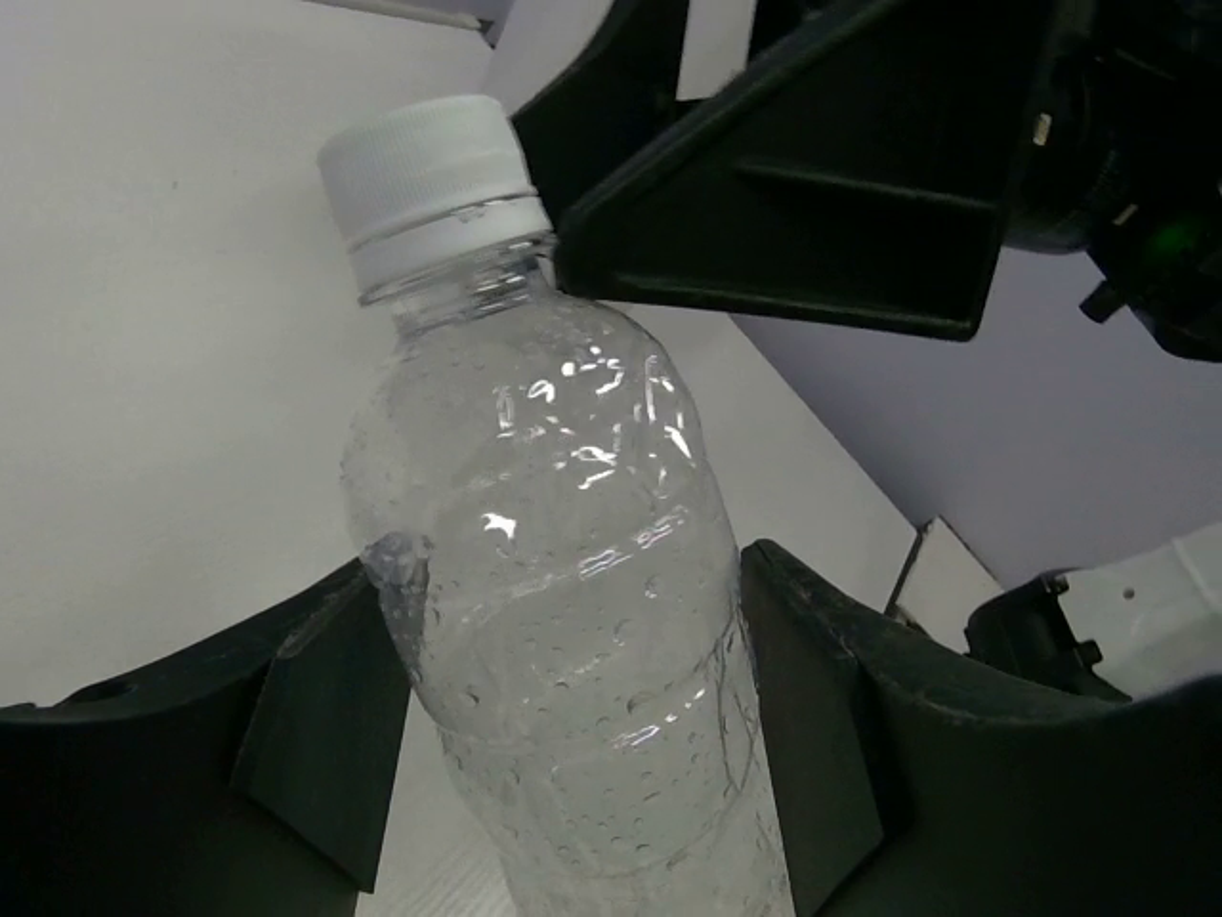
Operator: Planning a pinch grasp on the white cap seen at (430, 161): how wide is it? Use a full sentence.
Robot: The breadth of the white cap seen at (430, 161) is about 0.028 m.
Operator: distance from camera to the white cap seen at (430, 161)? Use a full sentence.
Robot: In this image, the depth of the white cap seen at (430, 161) is roughly 0.100 m.
